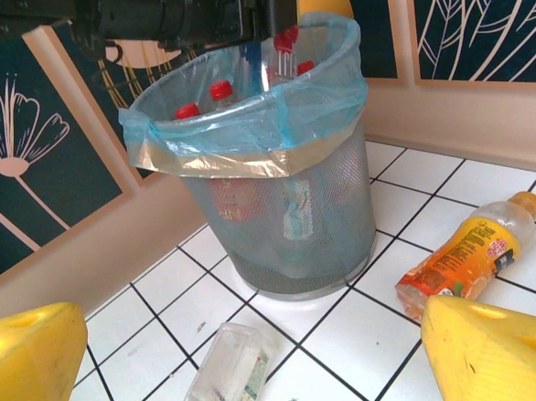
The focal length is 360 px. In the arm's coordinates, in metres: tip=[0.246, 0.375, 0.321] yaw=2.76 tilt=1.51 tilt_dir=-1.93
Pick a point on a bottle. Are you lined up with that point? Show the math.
Bottle: pixel (490, 238)
Spot straight below the gripper: below the picture
Gap right in the picture: about 0.188 m
Gap up in the picture: about 0.233 m
Picture right, in the arm's axes = (cos(yaw), sin(yaw)) = (cos(2.76), sin(2.76)) = (-0.928, 0.372)
Picture up, in the arm's axes = (-sin(yaw), cos(yaw)) = (-0.372, -0.928)
Move = gap right * picture right + gap up * picture up = 0.188 * (-0.928, 0.372) + 0.233 * (-0.372, -0.928) = (-0.261, -0.146) m
New position = tip + move = (0.246, 0.375) + (-0.261, -0.146) = (-0.015, 0.229) m
Distance to move = sqrt((-0.261)^2 + (-0.146)^2) = 0.299 m
Lined up (within 0.02 m)? 0.299 >= 0.02, so no
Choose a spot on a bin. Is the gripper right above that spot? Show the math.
Bin: pixel (273, 167)
Spot straight below the gripper: below the picture
Gap right in the picture: about -0.001 m
Gap up in the picture: about 0.214 m
Picture right, in the arm's axes = (cos(yaw), sin(yaw)) = (cos(2.76), sin(2.76)) = (-0.928, 0.372)
Picture up, in the arm's axes = (-sin(yaw), cos(yaw)) = (-0.372, -0.928)
Move = gap right * picture right + gap up * picture up = -0.001 * (-0.928, 0.372) + 0.214 * (-0.372, -0.928) = (-0.079, -0.199) m
New position = tip + move = (0.246, 0.375) + (-0.079, -0.199) = (0.167, 0.176) m
Distance to move = sqrt((-0.079)^2 + (-0.199)^2) = 0.214 m
Lined up (within 0.02 m)? 0.214 >= 0.02, so no
